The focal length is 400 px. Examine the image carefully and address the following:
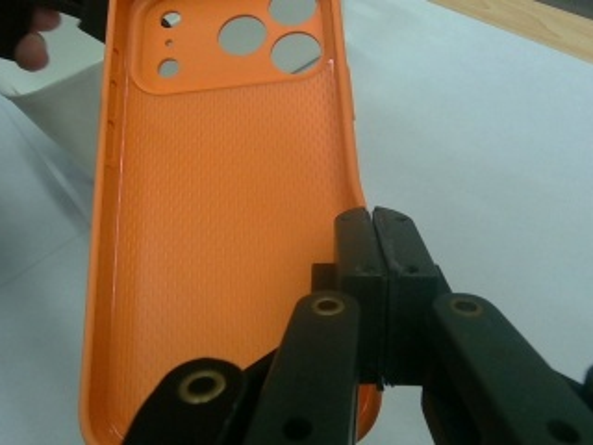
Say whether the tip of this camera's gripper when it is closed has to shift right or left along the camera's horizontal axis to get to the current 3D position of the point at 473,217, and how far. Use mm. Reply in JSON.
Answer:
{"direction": "right", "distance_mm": 100}

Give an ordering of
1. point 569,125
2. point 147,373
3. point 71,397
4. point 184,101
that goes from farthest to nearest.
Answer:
point 569,125 > point 71,397 > point 184,101 > point 147,373

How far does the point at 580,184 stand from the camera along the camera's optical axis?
261 millimetres

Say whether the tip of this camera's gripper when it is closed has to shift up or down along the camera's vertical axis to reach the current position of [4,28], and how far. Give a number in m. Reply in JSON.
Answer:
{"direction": "up", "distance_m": 0.089}

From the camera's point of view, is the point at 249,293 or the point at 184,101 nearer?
the point at 249,293

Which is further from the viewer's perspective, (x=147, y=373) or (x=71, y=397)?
(x=71, y=397)

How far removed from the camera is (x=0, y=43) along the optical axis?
0.603ft

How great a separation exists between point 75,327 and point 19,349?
0.035m

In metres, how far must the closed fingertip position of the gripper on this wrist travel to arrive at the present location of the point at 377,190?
0.185

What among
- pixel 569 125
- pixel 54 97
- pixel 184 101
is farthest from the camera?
pixel 569 125

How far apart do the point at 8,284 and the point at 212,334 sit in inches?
10.32

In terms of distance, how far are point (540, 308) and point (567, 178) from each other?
0.342ft

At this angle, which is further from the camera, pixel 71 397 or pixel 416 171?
pixel 416 171

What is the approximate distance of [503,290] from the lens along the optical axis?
0.758ft

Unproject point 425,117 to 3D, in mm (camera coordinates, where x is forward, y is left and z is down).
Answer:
(320, -105, -85)

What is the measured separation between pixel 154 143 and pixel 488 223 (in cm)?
21.7

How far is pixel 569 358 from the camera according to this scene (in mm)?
203

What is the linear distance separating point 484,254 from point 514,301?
3.4 cm

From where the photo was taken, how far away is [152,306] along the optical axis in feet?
0.358

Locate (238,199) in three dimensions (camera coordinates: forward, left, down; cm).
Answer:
(11.8, 1.6, -0.7)

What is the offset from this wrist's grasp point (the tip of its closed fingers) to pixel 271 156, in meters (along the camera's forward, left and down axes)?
(0.012, 0.026, -0.026)

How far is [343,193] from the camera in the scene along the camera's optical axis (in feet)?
0.384

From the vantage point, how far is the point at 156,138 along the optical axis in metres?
0.125

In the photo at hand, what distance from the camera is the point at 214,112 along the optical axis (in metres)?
0.128

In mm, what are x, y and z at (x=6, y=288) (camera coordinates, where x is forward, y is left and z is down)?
(296, 199, 46)

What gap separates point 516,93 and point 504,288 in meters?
0.181

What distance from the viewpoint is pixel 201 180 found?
0.391 ft
